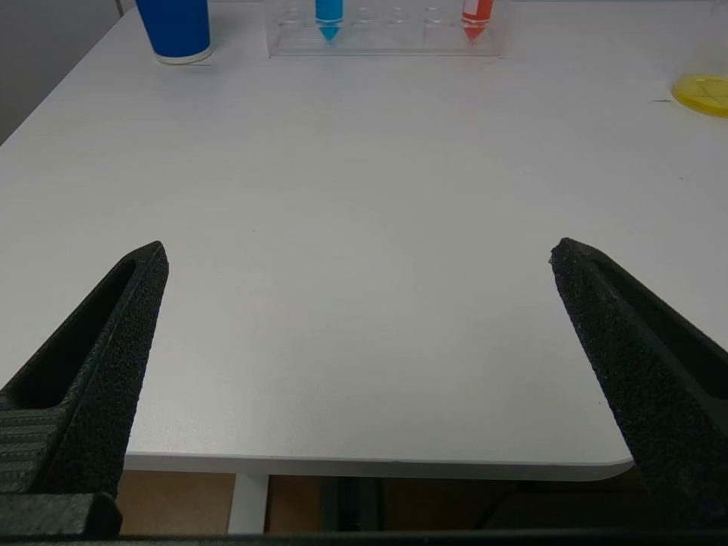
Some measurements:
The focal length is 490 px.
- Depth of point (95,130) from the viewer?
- Approx. 16.7 in
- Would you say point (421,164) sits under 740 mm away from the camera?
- Yep
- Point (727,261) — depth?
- Approx. 13.6 in
